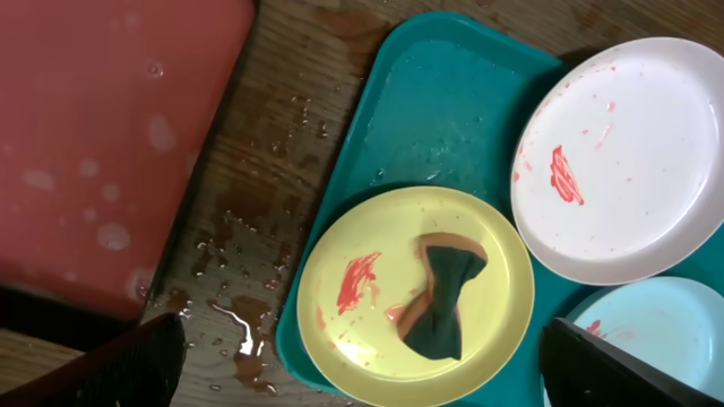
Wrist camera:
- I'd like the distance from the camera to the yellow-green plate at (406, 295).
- That's 29.9 cm.
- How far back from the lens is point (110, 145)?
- It's roughly 25.3 cm from the lens.
